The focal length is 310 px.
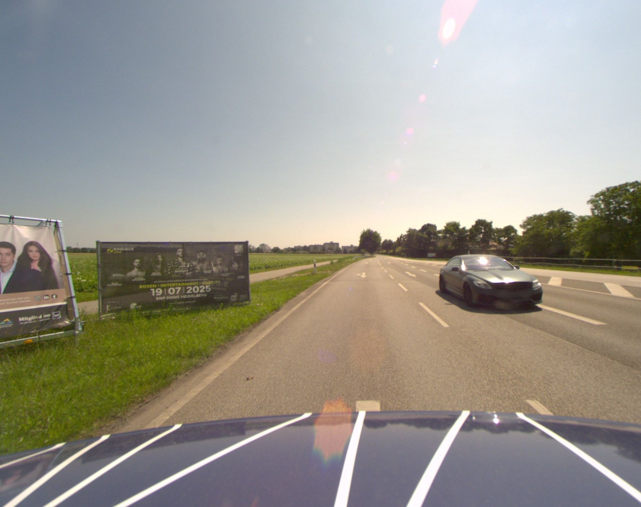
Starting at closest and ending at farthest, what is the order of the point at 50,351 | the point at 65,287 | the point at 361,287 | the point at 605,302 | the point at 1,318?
the point at 1,318, the point at 50,351, the point at 65,287, the point at 605,302, the point at 361,287

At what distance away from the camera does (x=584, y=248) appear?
53951 millimetres

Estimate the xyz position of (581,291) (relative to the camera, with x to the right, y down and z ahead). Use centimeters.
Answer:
(1007, 144, 1045)

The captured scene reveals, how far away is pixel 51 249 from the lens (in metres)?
6.22

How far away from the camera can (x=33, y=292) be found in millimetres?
5760

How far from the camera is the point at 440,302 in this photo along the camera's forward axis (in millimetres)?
9510

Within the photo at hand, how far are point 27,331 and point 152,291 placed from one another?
119 inches

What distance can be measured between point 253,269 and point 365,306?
21542 mm

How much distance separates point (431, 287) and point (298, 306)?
646 centimetres

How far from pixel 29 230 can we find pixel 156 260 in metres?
2.68

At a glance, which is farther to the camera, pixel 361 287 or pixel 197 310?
pixel 361 287

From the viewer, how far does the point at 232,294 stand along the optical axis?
29.9 ft

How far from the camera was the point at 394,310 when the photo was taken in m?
8.66

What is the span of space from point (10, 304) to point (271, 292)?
8.15 metres

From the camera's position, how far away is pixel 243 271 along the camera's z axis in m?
9.24

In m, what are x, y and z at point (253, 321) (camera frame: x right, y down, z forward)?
(-1.50, 1.62, 7.52)

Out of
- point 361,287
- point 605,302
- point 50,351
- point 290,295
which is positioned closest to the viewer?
point 50,351

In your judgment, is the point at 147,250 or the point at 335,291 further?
the point at 335,291

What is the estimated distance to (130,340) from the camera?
6705 mm

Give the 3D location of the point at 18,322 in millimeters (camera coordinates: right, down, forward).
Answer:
(-4563, 1069, 5436)

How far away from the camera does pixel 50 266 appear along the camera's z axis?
239 inches

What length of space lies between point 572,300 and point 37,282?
13.1 m

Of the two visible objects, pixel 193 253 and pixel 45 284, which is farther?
pixel 193 253
